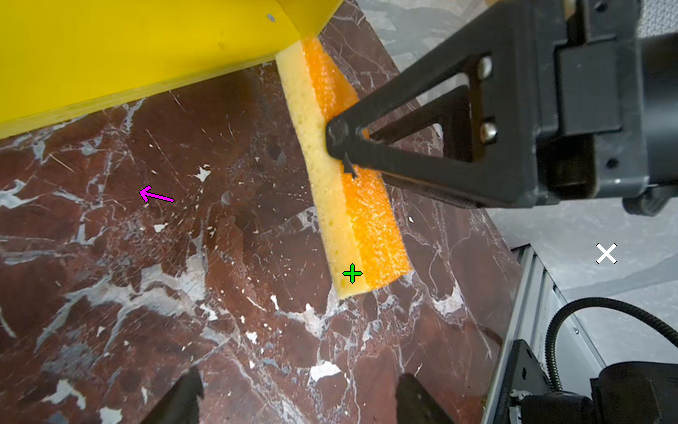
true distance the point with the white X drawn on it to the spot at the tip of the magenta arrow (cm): 65.0
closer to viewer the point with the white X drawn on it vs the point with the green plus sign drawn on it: point with the green plus sign drawn on it
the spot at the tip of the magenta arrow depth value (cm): 18.2
